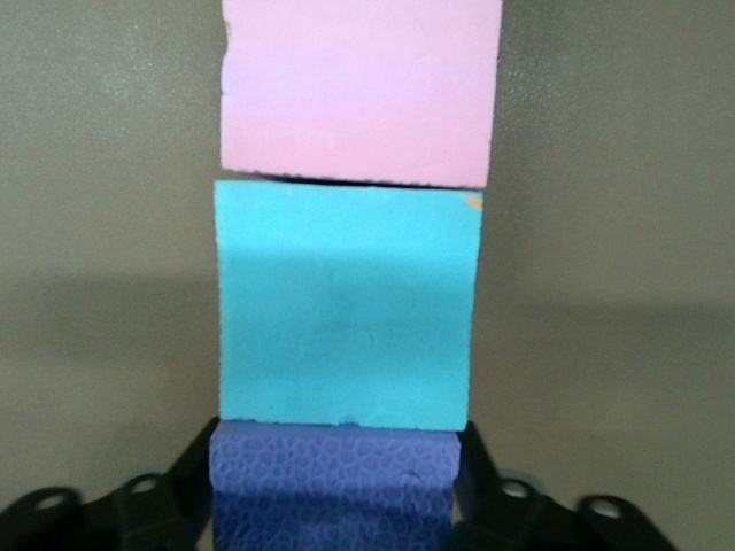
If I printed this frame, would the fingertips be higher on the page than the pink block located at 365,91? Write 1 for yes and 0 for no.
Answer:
0
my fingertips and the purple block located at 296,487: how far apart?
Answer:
2.3 in
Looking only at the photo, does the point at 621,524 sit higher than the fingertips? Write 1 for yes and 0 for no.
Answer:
0
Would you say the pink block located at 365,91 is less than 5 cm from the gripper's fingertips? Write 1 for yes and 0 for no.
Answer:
0
